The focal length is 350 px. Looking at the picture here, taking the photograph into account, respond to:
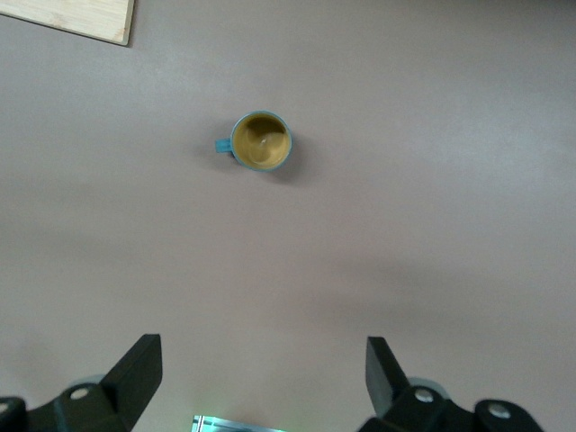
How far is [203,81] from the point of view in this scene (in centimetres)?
54.9

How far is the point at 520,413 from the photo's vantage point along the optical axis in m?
0.093

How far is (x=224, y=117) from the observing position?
56.0 centimetres

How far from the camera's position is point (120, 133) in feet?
1.851

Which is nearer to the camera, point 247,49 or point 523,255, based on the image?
point 247,49

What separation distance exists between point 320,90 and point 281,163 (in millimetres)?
139

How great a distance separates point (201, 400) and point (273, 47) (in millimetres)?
642

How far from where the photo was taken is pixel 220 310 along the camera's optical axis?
24.59 inches

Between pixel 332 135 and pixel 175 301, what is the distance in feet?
1.310

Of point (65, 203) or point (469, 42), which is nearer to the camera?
point (469, 42)

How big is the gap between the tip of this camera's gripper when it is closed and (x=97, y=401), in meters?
0.076

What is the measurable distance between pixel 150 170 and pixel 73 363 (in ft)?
1.298

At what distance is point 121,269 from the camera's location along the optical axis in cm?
60.9

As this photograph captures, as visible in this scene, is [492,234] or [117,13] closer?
[117,13]

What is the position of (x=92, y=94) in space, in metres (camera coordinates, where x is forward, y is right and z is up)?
(0.552, -0.317, 0.196)

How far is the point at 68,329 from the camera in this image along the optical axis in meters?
0.630

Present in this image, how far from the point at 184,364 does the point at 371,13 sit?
2.233 feet

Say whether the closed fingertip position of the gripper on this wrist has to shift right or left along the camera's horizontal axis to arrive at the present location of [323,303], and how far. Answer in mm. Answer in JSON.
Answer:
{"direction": "right", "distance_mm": 70}

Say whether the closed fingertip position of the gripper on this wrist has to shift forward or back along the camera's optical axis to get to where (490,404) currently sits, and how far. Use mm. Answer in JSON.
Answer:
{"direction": "back", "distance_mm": 64}

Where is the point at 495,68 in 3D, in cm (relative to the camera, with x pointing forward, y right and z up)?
(54.9, 32.7, 23.7)

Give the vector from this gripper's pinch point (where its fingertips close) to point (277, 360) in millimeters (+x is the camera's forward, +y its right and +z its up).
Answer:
(481, -13, -206)

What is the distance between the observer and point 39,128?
561 millimetres

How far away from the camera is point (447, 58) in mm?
545

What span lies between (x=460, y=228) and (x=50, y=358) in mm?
779

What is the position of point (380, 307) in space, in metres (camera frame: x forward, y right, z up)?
(0.626, 0.162, -0.162)
